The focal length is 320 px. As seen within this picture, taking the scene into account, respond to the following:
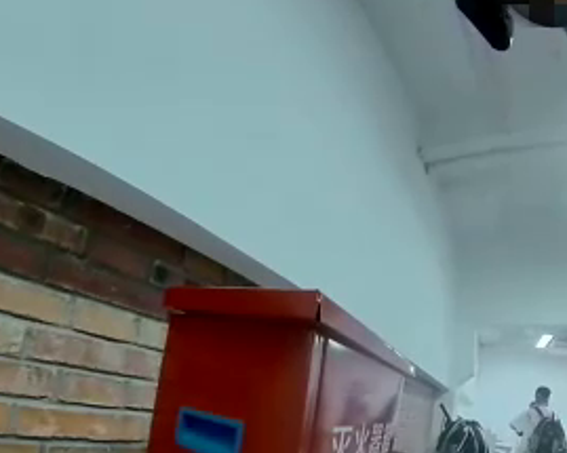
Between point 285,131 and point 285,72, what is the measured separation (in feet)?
0.564

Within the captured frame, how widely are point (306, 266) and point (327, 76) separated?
62.3cm

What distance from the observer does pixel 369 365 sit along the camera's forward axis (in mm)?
319

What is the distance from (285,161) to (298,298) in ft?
1.712

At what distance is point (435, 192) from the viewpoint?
2.417 metres

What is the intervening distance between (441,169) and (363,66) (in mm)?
1175

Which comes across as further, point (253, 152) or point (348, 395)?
point (253, 152)

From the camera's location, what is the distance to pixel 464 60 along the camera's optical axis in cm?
170.8

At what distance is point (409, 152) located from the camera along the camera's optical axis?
182.6 cm

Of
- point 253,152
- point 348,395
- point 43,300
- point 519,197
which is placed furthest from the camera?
point 519,197

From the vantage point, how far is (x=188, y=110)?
506 mm

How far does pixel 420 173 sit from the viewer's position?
1.991m

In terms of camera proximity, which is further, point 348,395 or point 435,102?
point 435,102

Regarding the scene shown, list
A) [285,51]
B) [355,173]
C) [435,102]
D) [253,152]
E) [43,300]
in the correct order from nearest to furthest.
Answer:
[43,300], [253,152], [285,51], [355,173], [435,102]

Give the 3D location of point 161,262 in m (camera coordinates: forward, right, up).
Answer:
(0.566, -0.225, -0.059)

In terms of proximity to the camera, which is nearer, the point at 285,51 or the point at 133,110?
the point at 133,110

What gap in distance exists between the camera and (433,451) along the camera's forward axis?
2218 millimetres

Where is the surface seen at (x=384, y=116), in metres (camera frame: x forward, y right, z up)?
(1.476, 0.452, 0.505)

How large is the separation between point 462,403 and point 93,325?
410.4 centimetres

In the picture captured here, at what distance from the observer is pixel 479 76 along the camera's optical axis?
5.813 feet

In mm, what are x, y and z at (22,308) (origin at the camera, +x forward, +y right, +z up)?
(352, -364, -92)

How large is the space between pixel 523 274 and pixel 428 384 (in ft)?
5.062

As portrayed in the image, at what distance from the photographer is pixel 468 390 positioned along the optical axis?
131.29 inches
